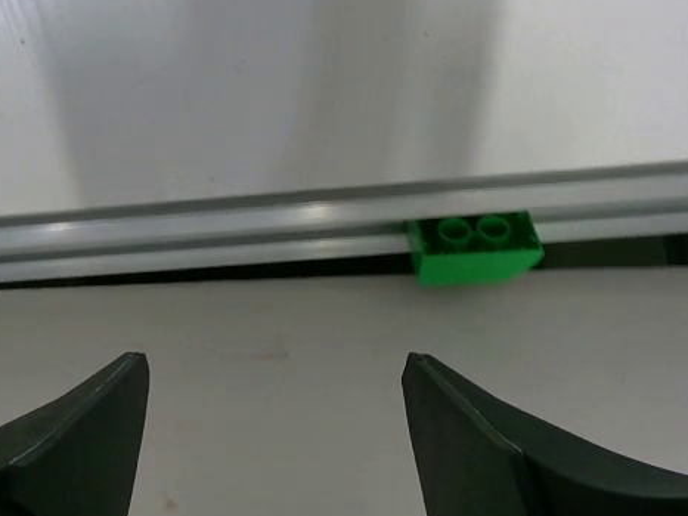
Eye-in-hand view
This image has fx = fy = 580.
Where in the image do you see a metal rail, and how far from the camera (in centimetres)? -> (96,241), 21 cm
